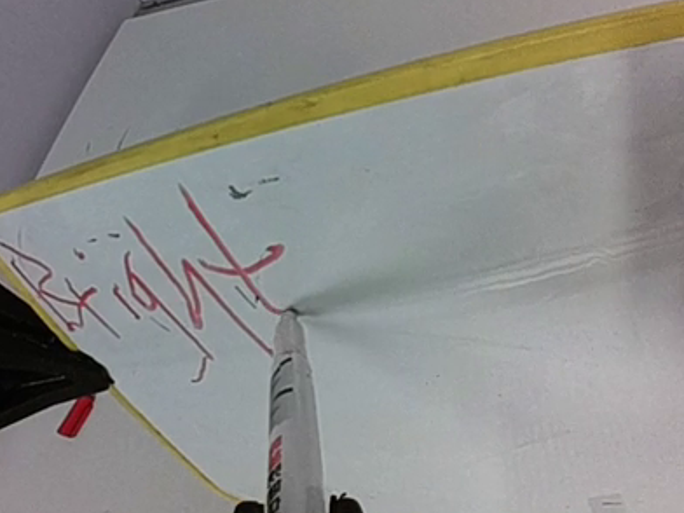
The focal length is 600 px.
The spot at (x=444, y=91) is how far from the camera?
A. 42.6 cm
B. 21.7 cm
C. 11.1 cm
C

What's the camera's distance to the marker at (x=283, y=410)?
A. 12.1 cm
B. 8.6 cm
A

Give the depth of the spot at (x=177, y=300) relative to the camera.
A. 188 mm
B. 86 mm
A

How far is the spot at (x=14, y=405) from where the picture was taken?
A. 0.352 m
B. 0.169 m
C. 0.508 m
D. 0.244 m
D

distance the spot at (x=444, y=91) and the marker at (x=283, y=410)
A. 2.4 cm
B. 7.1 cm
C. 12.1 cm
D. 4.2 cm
B

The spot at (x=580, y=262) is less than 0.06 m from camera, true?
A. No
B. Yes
A

